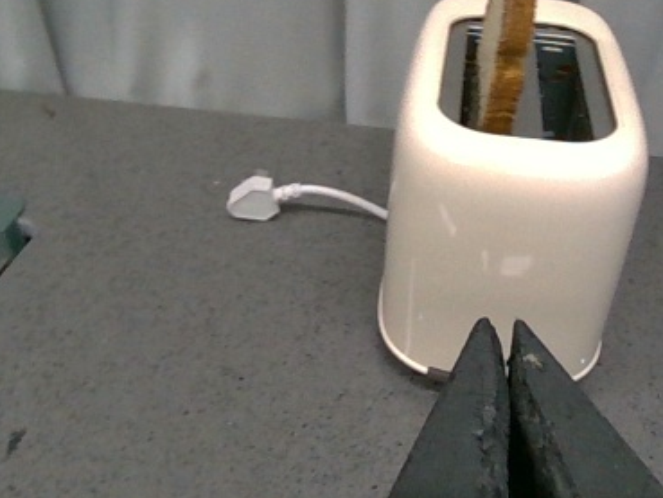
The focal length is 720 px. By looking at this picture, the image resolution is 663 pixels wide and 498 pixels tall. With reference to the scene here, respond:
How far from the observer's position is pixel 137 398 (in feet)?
1.399

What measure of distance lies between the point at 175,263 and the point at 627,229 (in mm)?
310

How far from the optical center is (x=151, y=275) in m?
0.508

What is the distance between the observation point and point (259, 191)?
1.774 feet

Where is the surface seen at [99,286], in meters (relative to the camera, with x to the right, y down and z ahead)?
(-0.153, 0.024, 0.502)

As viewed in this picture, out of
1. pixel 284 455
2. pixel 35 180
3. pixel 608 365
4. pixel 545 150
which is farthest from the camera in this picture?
pixel 35 180

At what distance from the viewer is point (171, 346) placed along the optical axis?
1.501ft

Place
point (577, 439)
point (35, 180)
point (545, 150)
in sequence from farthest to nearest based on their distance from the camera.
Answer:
point (35, 180), point (545, 150), point (577, 439)

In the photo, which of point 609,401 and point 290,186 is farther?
point 290,186

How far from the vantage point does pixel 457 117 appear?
0.350 meters

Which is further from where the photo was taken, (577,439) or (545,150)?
(545,150)

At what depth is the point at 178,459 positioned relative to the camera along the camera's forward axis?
0.394 m

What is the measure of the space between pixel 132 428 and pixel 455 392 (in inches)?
14.16

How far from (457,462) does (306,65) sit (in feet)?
1.986

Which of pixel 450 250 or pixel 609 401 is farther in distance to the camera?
pixel 609 401

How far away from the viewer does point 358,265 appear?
0.511 metres

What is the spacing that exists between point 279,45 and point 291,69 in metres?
0.024

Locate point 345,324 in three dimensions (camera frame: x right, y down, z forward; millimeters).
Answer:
(10, 48, 465)

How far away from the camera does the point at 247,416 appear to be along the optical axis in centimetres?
41.3

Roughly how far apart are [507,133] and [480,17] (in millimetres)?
128

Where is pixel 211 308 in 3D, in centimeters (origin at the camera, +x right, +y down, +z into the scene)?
(-7.7, 3.8, 48.2)

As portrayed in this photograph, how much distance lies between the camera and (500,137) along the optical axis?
324 millimetres
